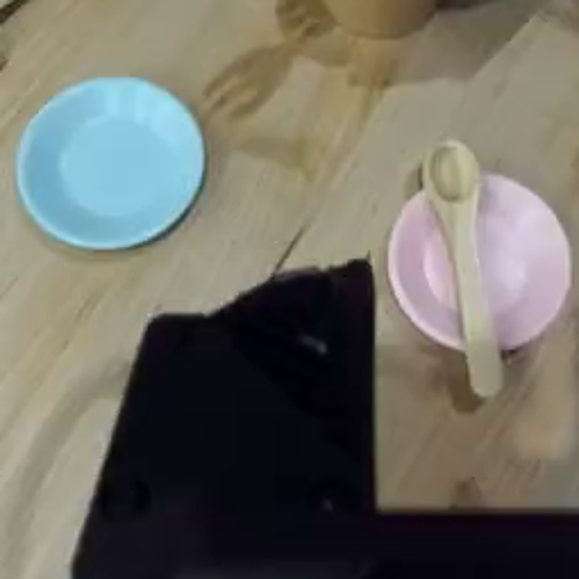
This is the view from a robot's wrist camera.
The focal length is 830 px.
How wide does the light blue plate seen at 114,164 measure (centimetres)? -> Approx. 8.0 cm.
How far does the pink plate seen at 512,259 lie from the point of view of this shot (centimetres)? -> Approx. 35.9 cm.
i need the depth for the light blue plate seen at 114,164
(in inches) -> Approx. 14.3 in.
